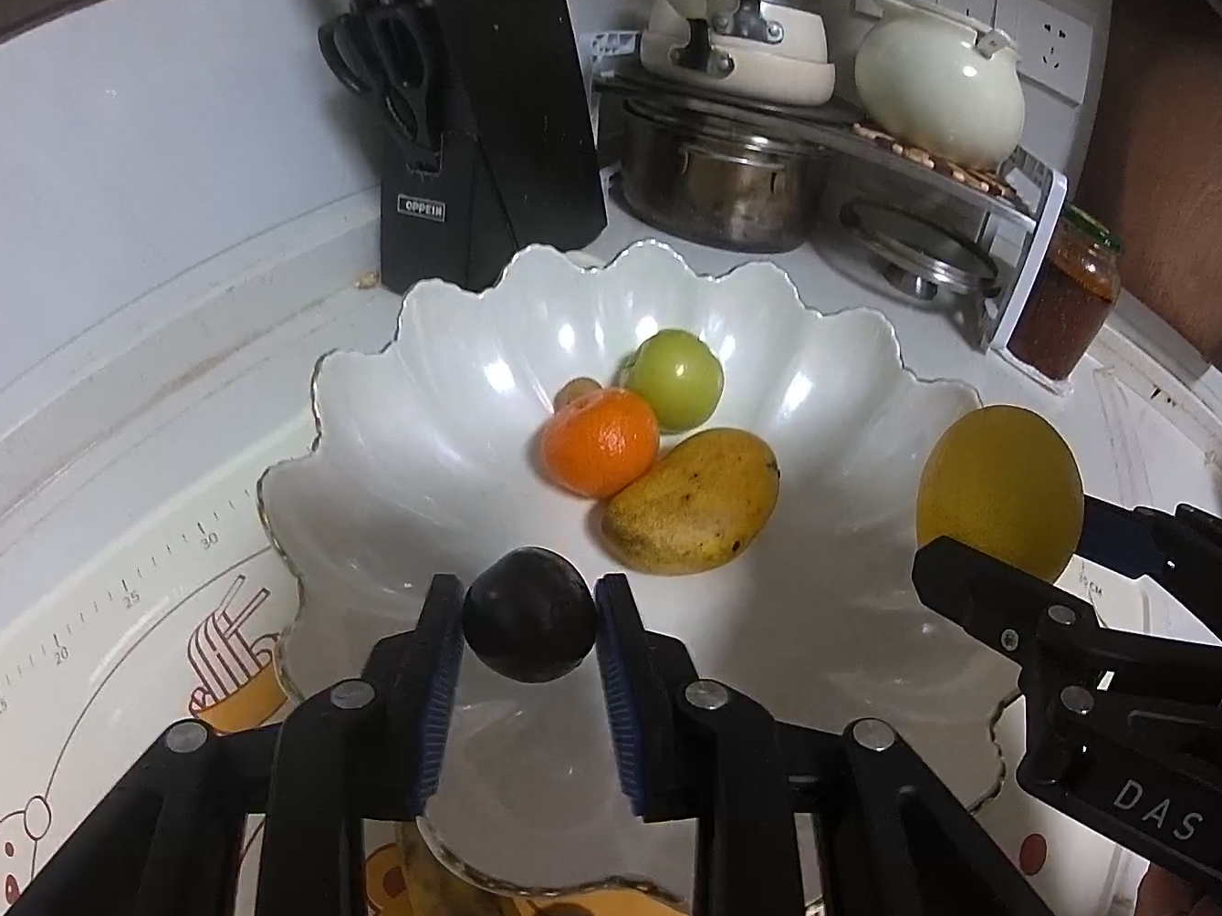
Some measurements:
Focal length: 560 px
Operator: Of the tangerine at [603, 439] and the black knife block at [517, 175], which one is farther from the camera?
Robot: the black knife block
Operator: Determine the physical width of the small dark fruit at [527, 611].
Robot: 3 cm
